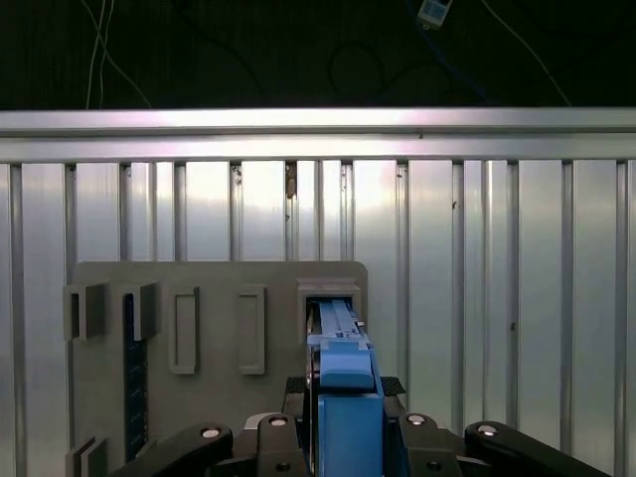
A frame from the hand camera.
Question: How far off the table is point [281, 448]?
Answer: around 18.3cm

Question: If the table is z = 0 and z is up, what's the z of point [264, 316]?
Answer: around 1.8cm

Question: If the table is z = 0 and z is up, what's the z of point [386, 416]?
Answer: around 15.4cm

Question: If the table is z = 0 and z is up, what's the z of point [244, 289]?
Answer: around 1.6cm

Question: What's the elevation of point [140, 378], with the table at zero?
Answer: around 1.8cm

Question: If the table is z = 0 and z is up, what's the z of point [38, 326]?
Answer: around 0.0cm

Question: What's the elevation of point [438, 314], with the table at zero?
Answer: around 0.0cm

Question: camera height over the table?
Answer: around 27.9cm

